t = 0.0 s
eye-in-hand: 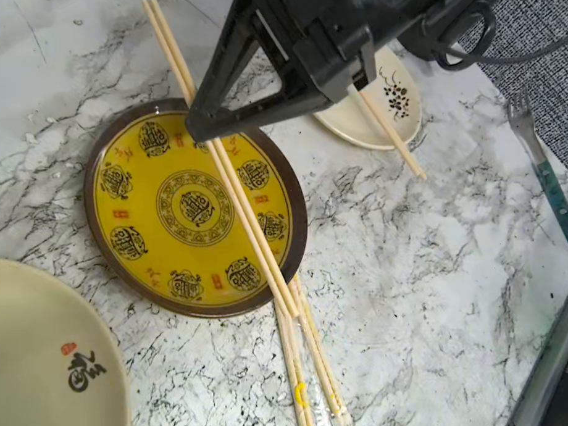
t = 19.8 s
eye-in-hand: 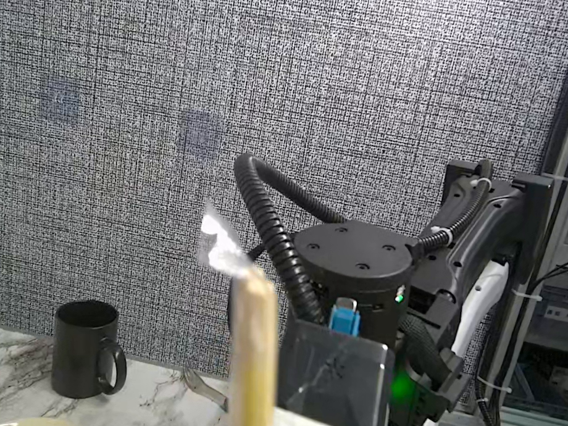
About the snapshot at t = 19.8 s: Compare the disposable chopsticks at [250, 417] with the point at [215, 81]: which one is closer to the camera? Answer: the disposable chopsticks at [250, 417]
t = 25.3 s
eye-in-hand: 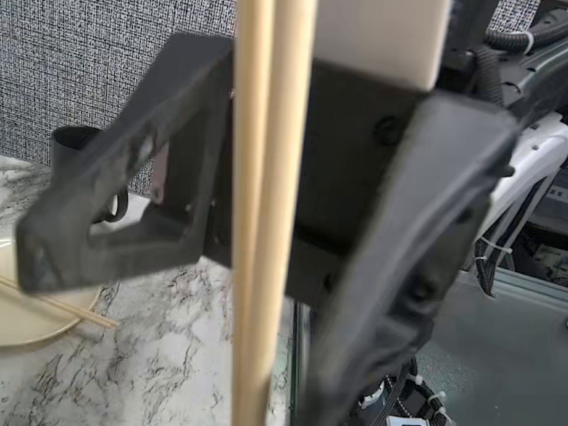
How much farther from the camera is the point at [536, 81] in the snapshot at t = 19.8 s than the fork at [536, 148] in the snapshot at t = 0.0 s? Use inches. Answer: 3.6 in
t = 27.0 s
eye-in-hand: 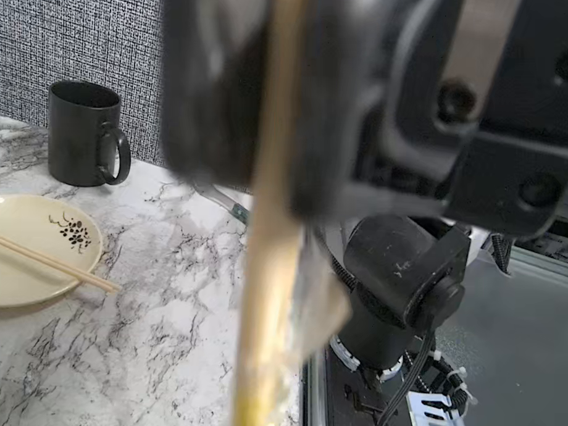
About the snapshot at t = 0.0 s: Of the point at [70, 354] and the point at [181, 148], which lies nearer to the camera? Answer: the point at [70, 354]
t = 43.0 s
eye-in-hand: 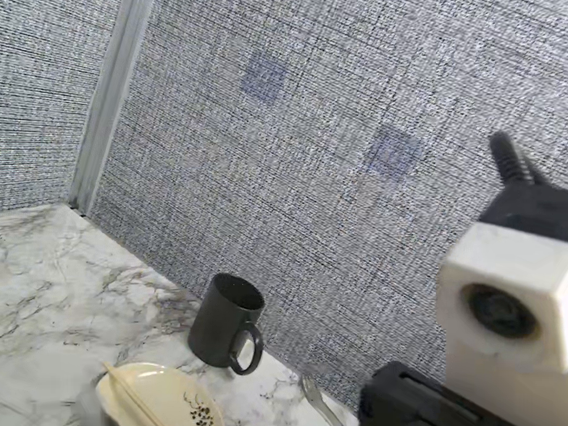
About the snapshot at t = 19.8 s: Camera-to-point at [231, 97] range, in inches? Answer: about 24.3 in
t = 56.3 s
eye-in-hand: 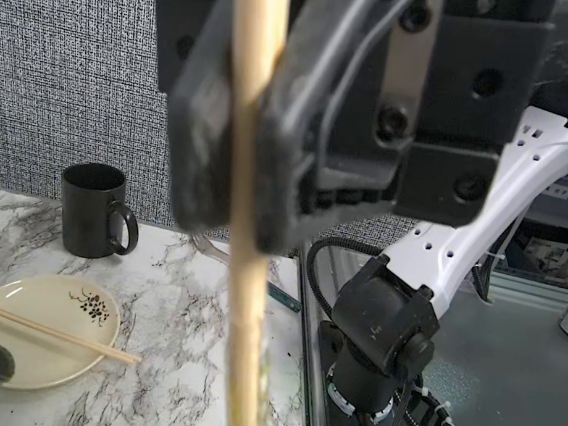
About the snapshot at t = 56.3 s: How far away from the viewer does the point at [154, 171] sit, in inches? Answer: about 25.9 in
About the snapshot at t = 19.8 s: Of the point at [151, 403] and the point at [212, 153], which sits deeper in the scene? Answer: the point at [212, 153]
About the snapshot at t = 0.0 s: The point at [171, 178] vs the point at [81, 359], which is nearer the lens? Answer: the point at [81, 359]
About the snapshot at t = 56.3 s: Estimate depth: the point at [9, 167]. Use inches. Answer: about 25.6 in
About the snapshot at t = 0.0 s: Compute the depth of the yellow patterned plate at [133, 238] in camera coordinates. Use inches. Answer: about 9.5 in
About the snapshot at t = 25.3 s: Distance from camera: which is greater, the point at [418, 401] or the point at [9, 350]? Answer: the point at [418, 401]
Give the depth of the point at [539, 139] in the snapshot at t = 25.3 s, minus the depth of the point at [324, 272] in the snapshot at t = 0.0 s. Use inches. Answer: 3.1 in
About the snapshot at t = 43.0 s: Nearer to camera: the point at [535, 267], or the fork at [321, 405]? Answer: the point at [535, 267]
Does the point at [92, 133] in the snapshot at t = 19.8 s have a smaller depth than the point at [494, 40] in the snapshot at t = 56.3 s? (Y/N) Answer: N
